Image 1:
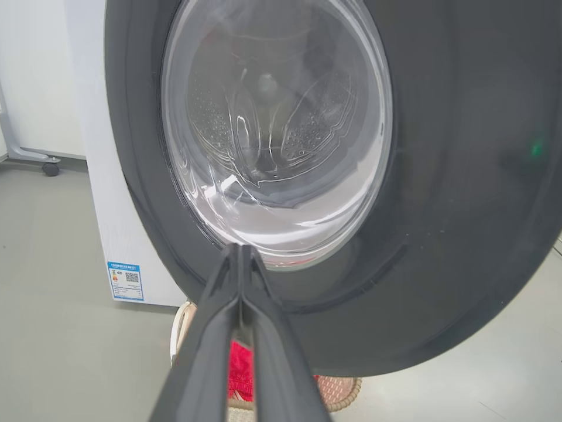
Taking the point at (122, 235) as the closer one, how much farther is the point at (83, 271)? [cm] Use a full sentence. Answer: Behind the point at (122, 235), at a greater camera distance, sits the point at (83, 271), by 16.7 cm.
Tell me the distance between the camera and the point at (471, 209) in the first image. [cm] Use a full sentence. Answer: Seen from the camera, the point at (471, 209) in the first image lies at a depth of 16.7 cm.
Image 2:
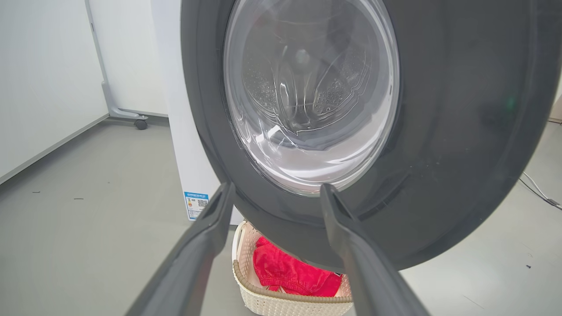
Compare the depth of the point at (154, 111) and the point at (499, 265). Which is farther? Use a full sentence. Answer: Of the two, the point at (154, 111) and the point at (499, 265), the farther is the point at (154, 111).
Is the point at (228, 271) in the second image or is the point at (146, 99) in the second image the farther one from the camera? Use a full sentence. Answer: From the camera's viewpoint, the farther of the point at (228, 271) in the second image and the point at (146, 99) in the second image is the point at (146, 99) in the second image.
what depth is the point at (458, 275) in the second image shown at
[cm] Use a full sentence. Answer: Measured from the camera, the point at (458, 275) in the second image shown is 61.3 cm away.
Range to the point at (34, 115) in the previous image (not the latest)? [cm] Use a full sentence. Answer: Along the camera's viewing axis, the point at (34, 115) in the previous image (not the latest) is 91.9 cm out.
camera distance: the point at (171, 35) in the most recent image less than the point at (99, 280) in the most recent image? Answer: Yes
